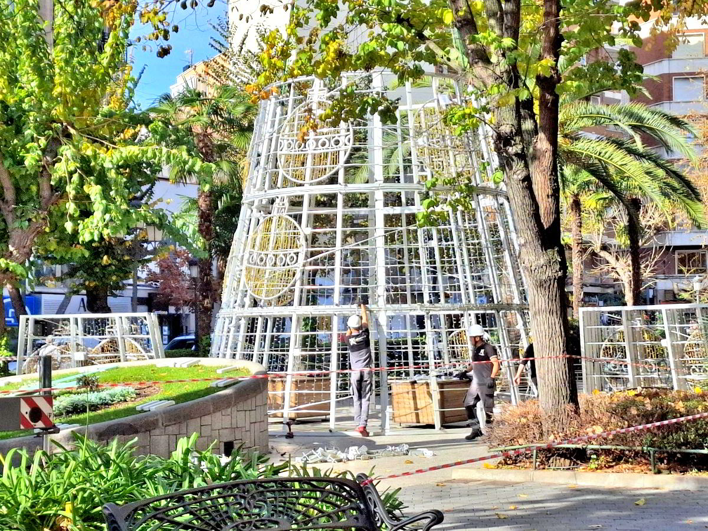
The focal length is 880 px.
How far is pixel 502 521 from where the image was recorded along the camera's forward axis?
7195 millimetres

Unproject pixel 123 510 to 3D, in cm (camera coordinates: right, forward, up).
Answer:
(-97, 370, -103)

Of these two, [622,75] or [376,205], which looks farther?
[376,205]

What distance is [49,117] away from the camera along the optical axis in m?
17.1

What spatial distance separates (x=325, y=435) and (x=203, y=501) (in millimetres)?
9501

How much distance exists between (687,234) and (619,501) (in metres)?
40.5

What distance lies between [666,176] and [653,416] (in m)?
12.8

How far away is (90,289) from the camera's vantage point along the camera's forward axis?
26.8 m

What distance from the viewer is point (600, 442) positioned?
358 inches

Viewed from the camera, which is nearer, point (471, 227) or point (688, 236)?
point (471, 227)

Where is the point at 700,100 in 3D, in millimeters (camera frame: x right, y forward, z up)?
(13325, 33875, 6339)

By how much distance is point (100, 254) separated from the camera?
25.8 m

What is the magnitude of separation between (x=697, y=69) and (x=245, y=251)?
32.7 m

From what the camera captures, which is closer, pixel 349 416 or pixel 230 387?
pixel 230 387

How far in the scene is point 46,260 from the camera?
22.2m

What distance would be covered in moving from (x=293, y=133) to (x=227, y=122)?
9512mm

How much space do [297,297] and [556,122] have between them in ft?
19.2

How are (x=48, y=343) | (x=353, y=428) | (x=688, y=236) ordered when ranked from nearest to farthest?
1. (x=353, y=428)
2. (x=48, y=343)
3. (x=688, y=236)

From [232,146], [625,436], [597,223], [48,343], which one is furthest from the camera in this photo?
[597,223]

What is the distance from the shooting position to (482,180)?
15.6 meters

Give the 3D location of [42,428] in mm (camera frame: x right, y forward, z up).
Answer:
(-2238, 6336, -1169)

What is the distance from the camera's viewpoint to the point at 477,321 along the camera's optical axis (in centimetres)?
1791

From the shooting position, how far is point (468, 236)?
59.1ft
